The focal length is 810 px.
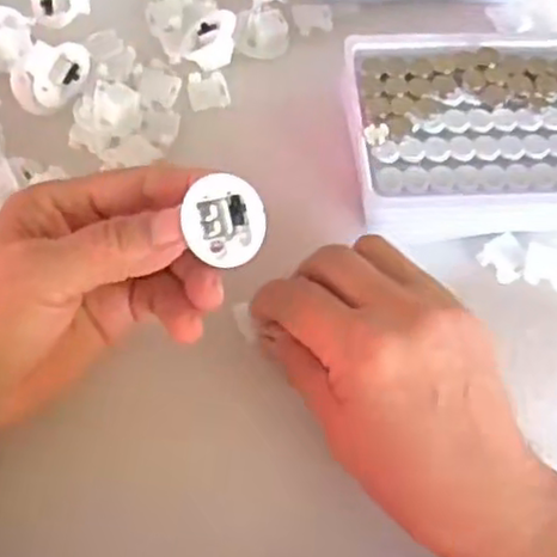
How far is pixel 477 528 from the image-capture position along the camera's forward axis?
28.3 cm

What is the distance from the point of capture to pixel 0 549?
0.31 m

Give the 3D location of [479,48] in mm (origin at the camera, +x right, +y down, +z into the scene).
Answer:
(97, -111, 381)

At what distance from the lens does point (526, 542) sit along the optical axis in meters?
0.28

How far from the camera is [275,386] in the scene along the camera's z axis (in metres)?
0.34

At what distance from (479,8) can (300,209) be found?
0.16 meters

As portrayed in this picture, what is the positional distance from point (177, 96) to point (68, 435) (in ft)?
0.57

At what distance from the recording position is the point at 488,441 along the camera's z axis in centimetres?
28.8

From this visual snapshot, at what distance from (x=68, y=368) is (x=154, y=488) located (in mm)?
60

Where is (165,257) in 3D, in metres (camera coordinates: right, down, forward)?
(-0.040, -0.008, 0.284)

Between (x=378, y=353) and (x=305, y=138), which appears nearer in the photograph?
(x=378, y=353)

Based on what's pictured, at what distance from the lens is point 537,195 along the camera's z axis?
35.9cm

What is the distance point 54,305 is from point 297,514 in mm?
134

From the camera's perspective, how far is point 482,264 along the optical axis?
374mm

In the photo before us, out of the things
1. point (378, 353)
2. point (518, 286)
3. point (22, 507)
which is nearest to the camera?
point (378, 353)

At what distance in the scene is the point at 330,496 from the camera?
335mm

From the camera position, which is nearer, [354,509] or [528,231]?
[354,509]

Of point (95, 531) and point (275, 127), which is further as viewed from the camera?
point (275, 127)

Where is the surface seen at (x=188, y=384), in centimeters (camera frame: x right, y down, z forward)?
(-3.7, 4.3, 33.5)

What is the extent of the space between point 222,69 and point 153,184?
0.14 m

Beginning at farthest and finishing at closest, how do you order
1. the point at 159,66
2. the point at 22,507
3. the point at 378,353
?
the point at 159,66, the point at 22,507, the point at 378,353

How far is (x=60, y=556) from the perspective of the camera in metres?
0.32

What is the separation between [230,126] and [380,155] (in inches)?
3.29
